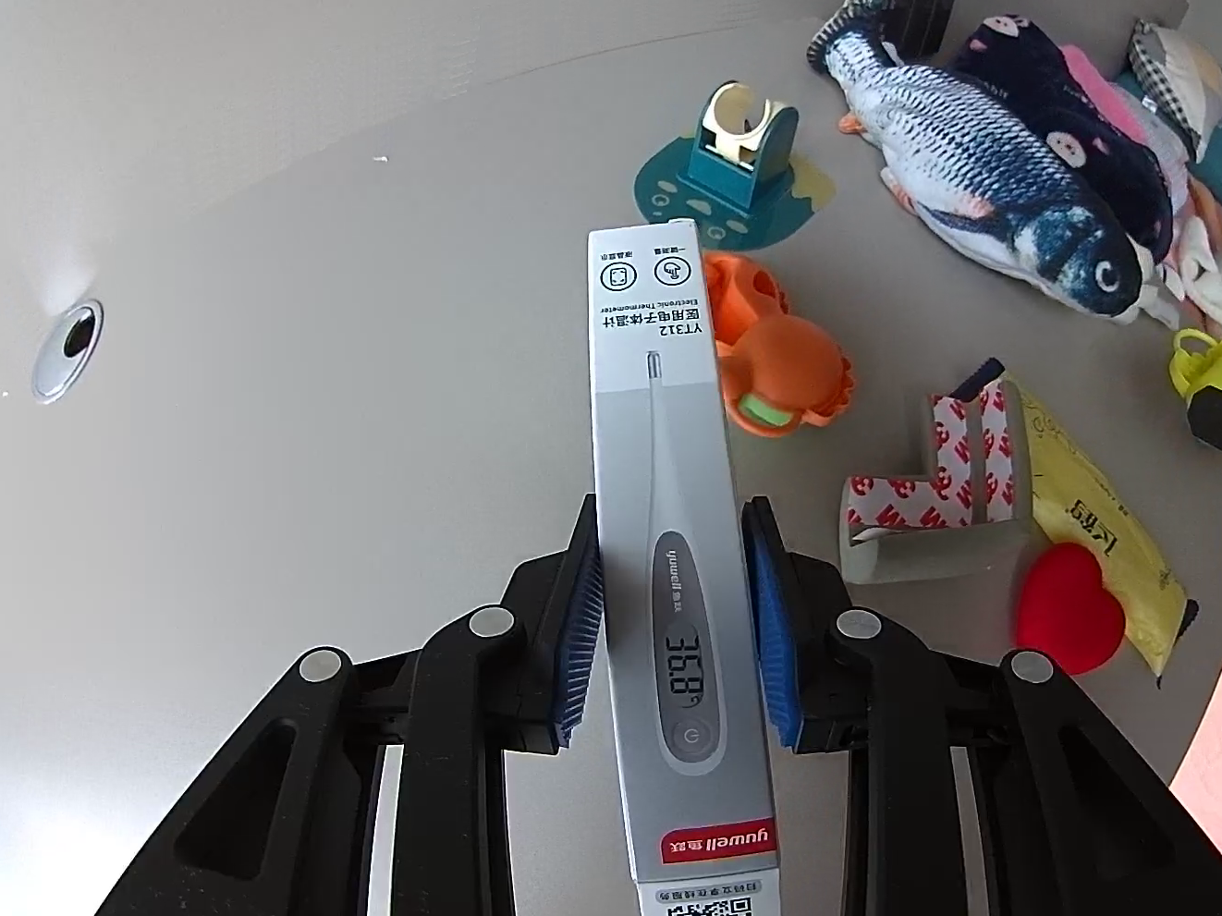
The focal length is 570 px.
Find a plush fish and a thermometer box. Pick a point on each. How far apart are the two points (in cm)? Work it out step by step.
Plush fish: at (962, 161), depth ≈ 21.9 cm
Thermometer box: at (679, 628), depth ≈ 9.4 cm
Offset in the image plane ≈ 19.1 cm
Depth offset = 21.9 − 9.4 = 12.5 cm
Distance = √(offset in the image plane² + depth offset²) = √(19.1² + 12.5²) = 22.8 cm
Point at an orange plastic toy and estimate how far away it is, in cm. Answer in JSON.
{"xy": [782, 373], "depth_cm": 17.0}
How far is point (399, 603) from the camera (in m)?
0.145
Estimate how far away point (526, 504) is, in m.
0.166
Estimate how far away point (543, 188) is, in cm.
24.2
